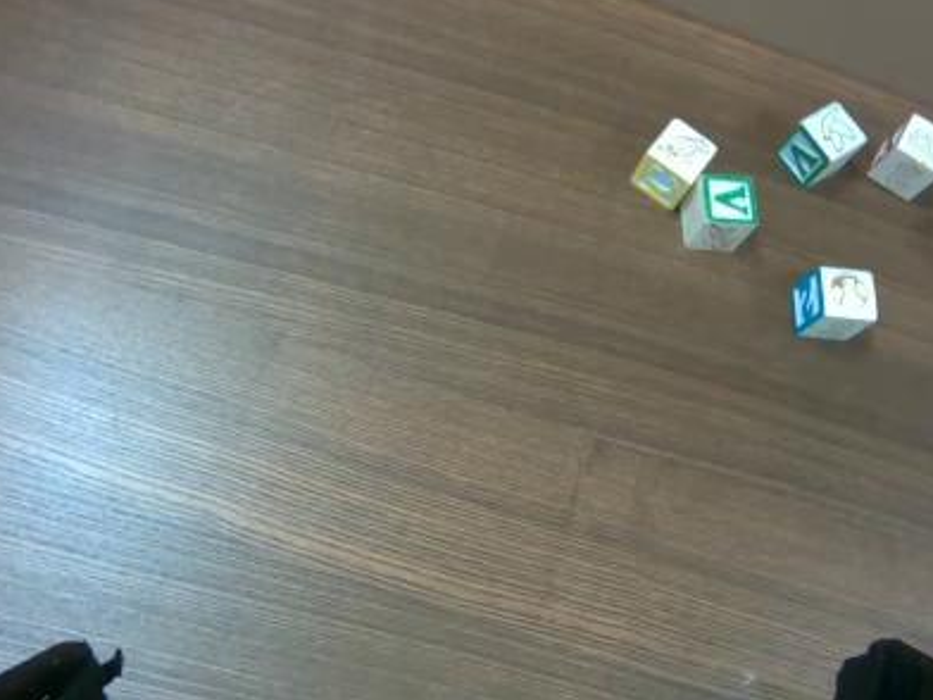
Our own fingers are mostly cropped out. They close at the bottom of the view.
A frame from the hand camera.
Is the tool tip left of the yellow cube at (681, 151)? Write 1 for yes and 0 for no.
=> 1
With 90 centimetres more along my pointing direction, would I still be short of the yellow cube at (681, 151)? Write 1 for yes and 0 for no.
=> 0
